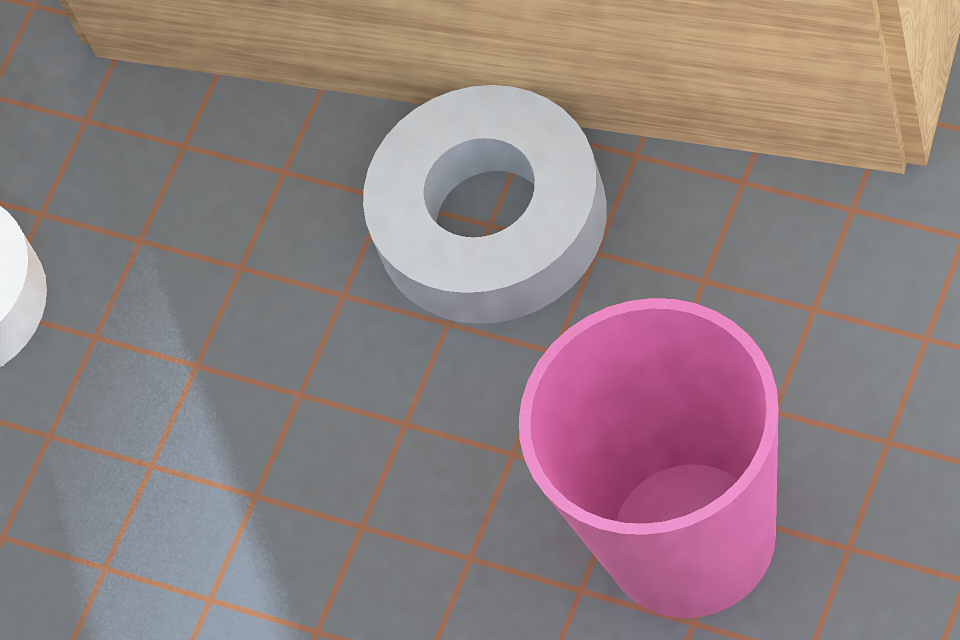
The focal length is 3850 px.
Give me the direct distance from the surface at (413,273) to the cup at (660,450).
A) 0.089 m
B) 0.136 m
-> A)
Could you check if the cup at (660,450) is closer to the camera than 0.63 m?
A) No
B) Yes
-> A)
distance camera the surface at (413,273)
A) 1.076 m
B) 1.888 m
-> A)
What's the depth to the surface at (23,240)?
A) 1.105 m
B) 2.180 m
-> A)
